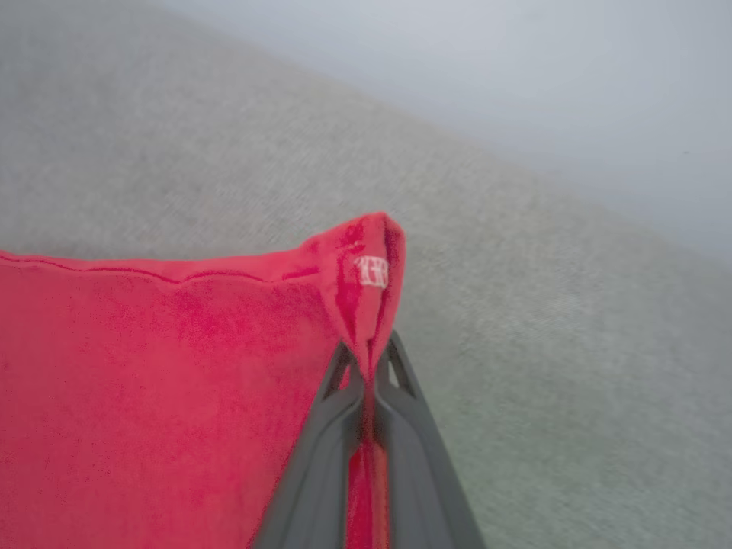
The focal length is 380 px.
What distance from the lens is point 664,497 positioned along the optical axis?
18.2 cm

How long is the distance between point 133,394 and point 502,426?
0.173m

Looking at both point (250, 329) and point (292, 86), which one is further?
point (292, 86)

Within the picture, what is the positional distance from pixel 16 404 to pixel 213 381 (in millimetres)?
88

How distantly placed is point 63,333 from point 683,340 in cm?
32.9

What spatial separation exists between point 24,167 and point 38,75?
0.266 feet

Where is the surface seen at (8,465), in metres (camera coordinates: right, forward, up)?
(-0.152, 0.150, -0.081)

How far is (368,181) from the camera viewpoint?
23.3cm

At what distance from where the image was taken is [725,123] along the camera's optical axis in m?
0.257

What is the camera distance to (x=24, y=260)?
188 mm

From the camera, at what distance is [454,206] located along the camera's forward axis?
23.2 centimetres

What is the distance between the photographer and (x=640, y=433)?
0.629ft

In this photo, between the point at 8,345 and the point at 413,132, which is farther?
the point at 413,132

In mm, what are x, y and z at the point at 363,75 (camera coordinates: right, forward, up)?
(-3, 354, 190)

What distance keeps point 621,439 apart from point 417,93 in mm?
308

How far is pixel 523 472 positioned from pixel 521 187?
16.6 cm

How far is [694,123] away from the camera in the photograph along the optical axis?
26.6cm

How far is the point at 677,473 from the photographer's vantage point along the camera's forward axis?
0.187 metres

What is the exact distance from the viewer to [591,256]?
22.9cm

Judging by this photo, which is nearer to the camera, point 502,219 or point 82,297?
point 82,297

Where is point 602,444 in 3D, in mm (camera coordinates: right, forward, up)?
(118, 187, -85)
